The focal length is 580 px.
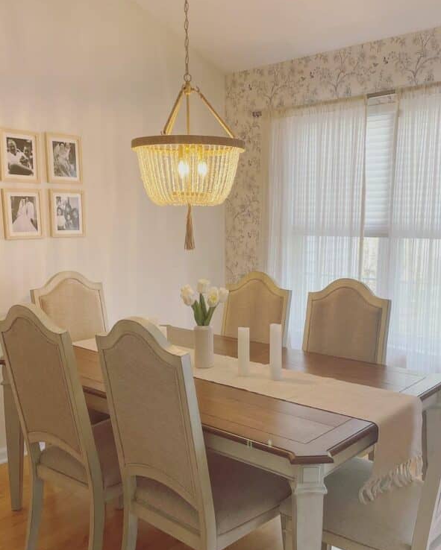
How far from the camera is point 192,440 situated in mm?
1756

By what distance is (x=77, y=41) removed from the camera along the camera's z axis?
143 inches

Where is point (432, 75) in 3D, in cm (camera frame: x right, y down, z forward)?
(122, -115, 339)

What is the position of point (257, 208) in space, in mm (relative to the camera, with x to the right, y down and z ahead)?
(277, -503, 4408)

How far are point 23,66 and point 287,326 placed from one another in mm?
2111

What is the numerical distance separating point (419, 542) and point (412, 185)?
233 cm

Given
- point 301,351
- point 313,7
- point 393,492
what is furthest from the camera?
point 313,7

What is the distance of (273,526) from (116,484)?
864 millimetres

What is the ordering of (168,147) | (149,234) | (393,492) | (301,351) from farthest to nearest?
(149,234)
(301,351)
(168,147)
(393,492)

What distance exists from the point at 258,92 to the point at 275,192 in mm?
753

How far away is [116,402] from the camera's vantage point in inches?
79.1

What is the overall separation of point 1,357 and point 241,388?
1.76 m

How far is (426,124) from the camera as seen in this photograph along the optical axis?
341cm

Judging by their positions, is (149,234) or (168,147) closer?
(168,147)

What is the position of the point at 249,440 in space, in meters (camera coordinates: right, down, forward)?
(0.09, 0.51, 1.75)

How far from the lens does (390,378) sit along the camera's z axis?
2384 millimetres

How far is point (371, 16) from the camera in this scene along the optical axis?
133 inches

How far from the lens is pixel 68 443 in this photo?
221cm

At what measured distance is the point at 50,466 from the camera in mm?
2356

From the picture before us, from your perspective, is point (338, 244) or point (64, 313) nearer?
point (64, 313)

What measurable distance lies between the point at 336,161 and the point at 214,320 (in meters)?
1.60

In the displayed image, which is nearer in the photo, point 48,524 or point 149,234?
point 48,524

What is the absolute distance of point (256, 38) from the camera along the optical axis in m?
3.93
